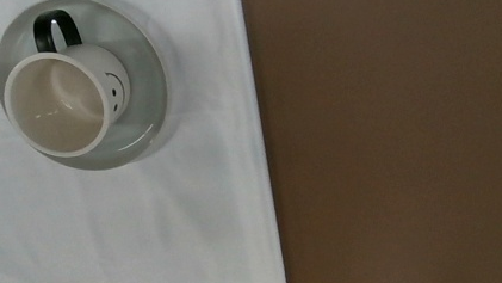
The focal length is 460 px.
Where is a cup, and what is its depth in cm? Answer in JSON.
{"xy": [64, 97], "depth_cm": 49.2}
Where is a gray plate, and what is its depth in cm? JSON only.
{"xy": [101, 26], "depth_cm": 46.2}
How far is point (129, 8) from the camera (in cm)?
46.3
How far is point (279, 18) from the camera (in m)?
0.457
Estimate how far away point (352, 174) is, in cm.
51.7
